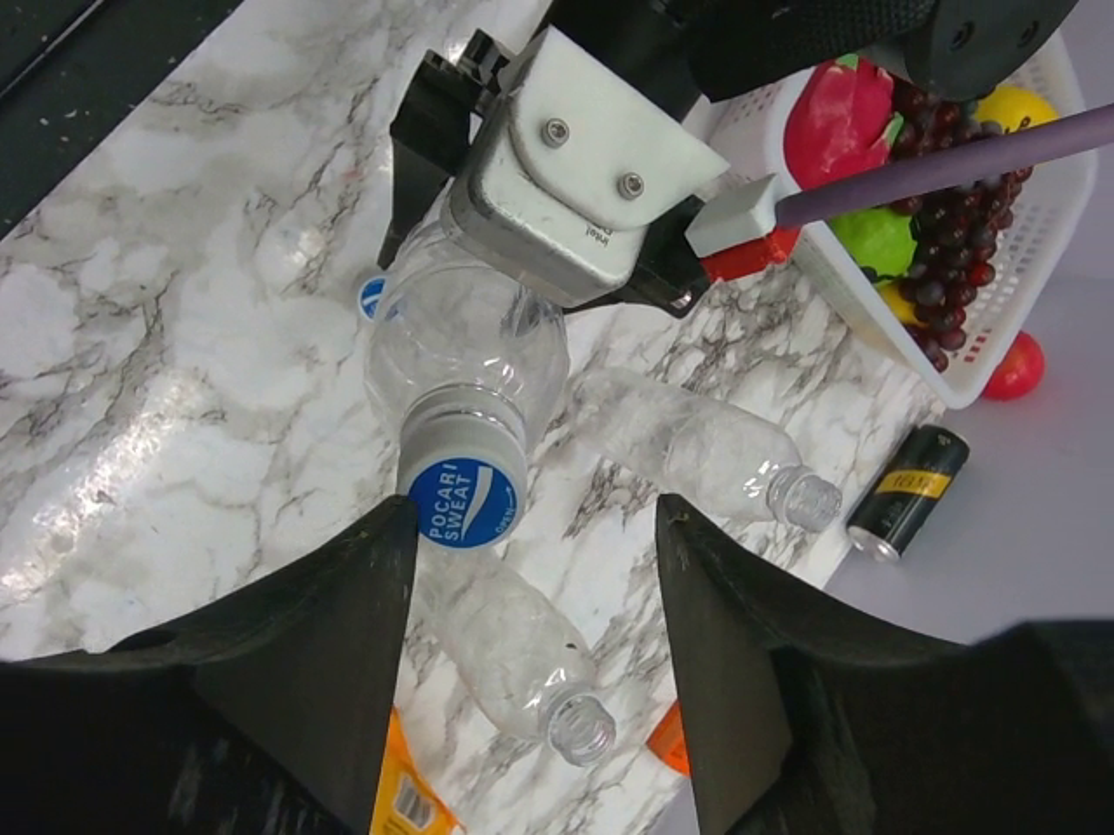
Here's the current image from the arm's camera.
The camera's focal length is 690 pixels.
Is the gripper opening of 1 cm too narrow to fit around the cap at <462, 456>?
Yes.
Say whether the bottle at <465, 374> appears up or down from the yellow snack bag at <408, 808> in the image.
Up.
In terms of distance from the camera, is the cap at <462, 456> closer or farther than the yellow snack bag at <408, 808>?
Closer.
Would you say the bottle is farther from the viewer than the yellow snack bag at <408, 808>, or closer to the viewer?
Closer.
